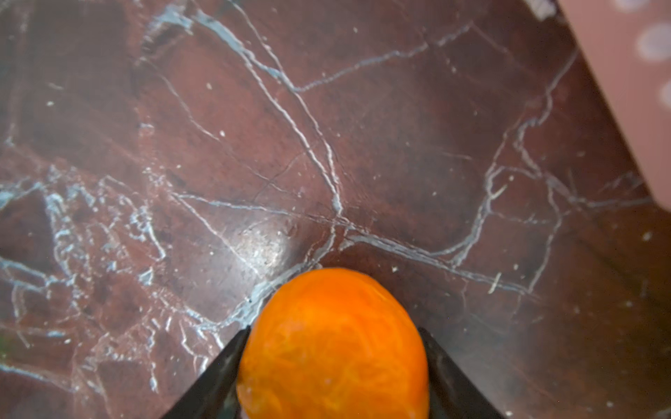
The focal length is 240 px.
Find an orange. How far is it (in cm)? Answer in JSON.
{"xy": [334, 355], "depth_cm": 6.5}
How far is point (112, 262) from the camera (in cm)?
11.0
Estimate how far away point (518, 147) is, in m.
0.091
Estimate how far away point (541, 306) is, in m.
0.098
